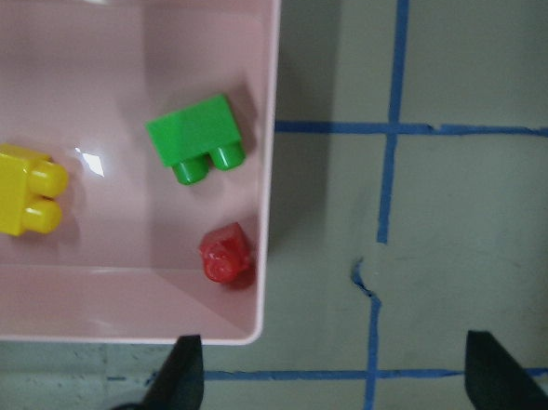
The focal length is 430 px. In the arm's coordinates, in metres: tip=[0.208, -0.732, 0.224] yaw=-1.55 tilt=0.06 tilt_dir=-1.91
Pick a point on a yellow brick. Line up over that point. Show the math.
Yellow brick: pixel (32, 179)
Spot straight below the gripper: (299, 219)
Error right in the picture ≈ -0.206 m
Error up in the picture ≈ 0.046 m
Picture right, in the arm's axes = (cos(yaw), sin(yaw)) = (cos(-1.55), sin(-1.55)) = (0.021, -1.000)
Picture up, in the arm's axes = (-sin(yaw), cos(yaw)) = (1.000, 0.021)
Move = error right * picture right + error up * picture up = -0.206 * (0.021, -1.000) + 0.046 * (1.000, 0.021) = (0.042, 0.207) m
Goal = tip + move = (0.208, -0.732) + (0.042, 0.207) = (0.250, -0.525) m
Length of the move = sqrt(0.042^2 + 0.207^2) = 0.211 m
Lined up already (within 0.02 m)? 0.211 >= 0.02, so no
